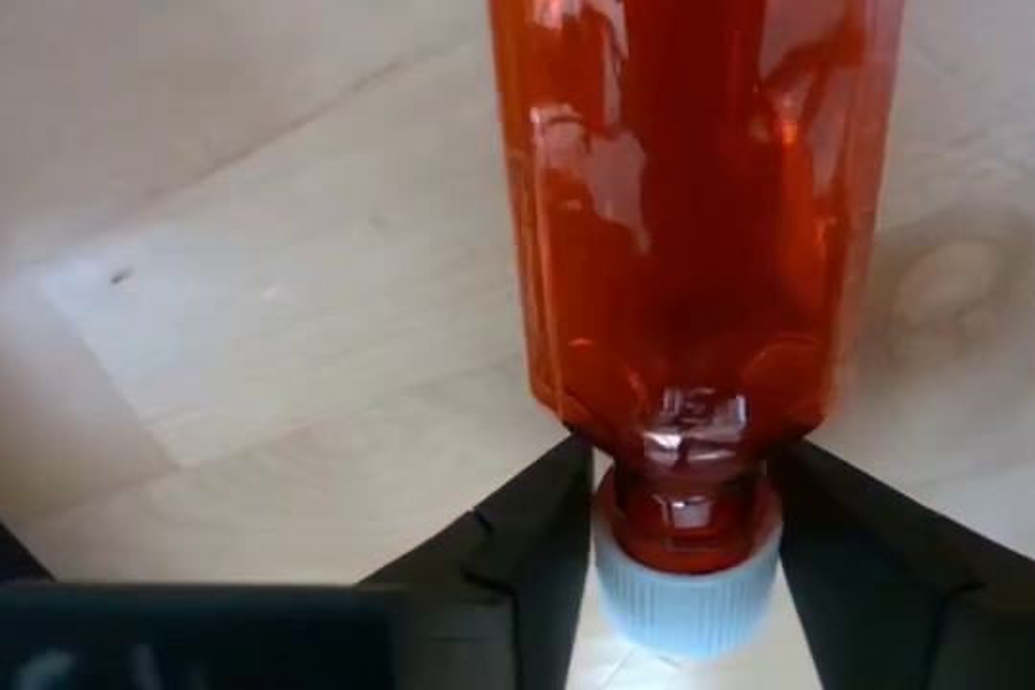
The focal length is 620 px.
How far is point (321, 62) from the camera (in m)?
0.094
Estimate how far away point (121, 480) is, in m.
0.139
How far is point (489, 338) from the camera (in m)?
0.112
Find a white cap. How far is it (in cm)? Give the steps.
Location: (689, 598)
Edges: (603, 591), (775, 580)
Apparent size = √((775 - 603)² + (591 - 580)²) = 172 px
Physical size ≈ 2.6 cm
Depth = focal length · physical size / apparent size = 620 · 2.6 / 172 = 9.4 cm
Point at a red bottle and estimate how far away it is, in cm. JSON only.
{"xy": [694, 229], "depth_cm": 6.9}
